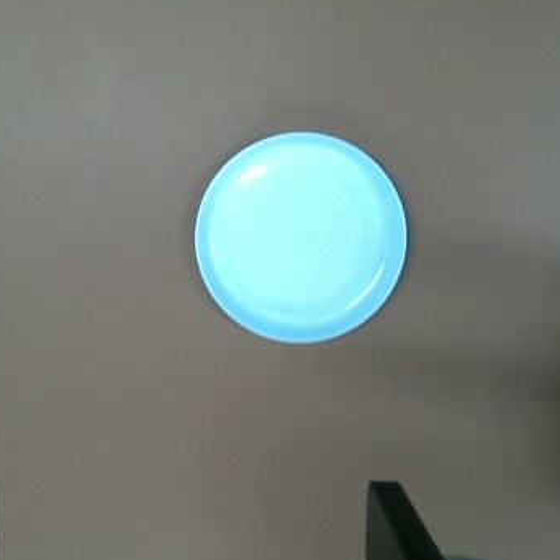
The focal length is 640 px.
Question: Operator question: is the light blue plate at x=300, y=236 on the right of the gripper?
Answer: Yes.

Question: How much reach is still needed along the approach axis to get level with the light blue plate at x=300, y=236 in m? No need to be exact.
Answer: Around 0.42 m.

Question: Does the robot need to move its hand up or down, as its camera sees things, to point at the light blue plate at x=300, y=236?
Answer: Up.

